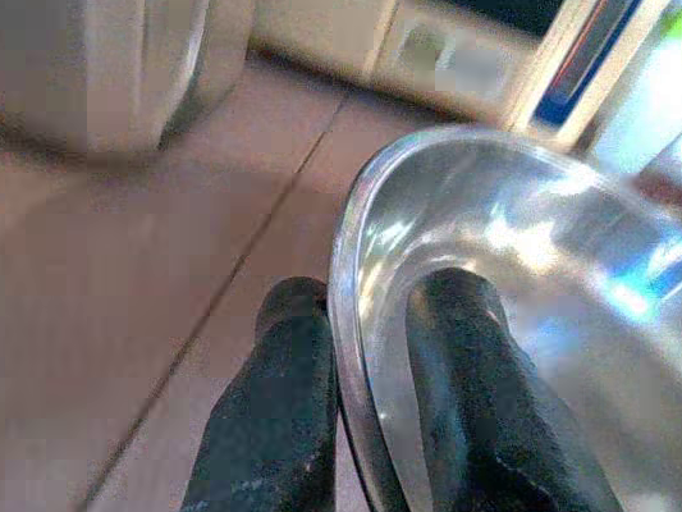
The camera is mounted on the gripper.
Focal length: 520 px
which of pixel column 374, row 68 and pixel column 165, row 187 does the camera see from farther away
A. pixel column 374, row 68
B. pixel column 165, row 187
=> A
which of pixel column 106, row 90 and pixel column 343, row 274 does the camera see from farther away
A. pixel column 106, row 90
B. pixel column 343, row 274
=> A
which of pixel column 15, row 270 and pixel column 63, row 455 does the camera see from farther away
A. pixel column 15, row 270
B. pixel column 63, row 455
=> A
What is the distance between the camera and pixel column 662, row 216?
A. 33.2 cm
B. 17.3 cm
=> B
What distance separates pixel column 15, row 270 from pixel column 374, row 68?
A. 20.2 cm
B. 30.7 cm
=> A
